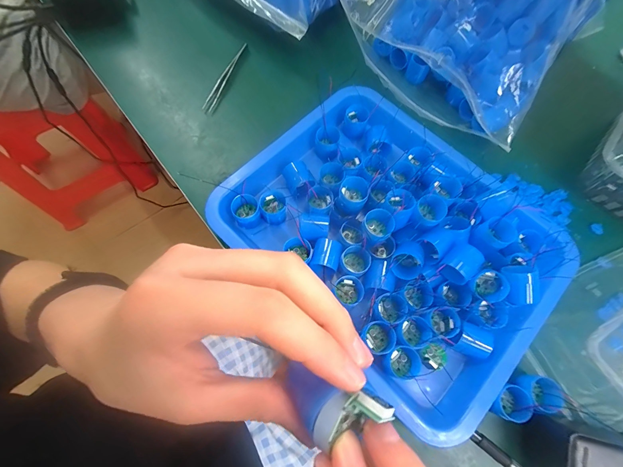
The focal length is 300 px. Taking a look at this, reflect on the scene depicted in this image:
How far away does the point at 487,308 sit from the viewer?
0.990 feet

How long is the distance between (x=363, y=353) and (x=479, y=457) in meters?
0.259

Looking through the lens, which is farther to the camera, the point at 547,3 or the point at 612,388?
the point at 547,3

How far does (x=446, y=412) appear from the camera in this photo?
27.2 cm

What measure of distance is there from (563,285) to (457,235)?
0.116 m

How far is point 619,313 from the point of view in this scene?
0.319m

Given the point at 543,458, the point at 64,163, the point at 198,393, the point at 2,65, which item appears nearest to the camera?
the point at 198,393

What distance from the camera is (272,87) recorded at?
437 millimetres

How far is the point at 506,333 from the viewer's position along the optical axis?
0.943 ft

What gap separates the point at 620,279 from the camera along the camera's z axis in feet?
1.103

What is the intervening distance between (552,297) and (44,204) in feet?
4.287

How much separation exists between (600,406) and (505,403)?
9.2cm

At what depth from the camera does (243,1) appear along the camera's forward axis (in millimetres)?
399

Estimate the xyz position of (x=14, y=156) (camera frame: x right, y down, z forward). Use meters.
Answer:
(-0.828, -0.216, 0.835)

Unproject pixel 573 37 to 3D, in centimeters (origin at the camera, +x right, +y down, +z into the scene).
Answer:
(39.6, -29.6, 45.2)

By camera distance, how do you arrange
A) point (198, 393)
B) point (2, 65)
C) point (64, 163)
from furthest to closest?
1. point (64, 163)
2. point (2, 65)
3. point (198, 393)

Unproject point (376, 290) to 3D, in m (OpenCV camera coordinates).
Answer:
(0.064, 0.056, 0.295)

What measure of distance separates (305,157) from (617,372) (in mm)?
396

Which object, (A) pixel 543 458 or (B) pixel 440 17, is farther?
(B) pixel 440 17

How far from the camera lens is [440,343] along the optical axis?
29.7cm

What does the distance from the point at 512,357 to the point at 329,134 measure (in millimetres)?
302

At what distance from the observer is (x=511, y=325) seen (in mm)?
290

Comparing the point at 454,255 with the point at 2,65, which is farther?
the point at 2,65
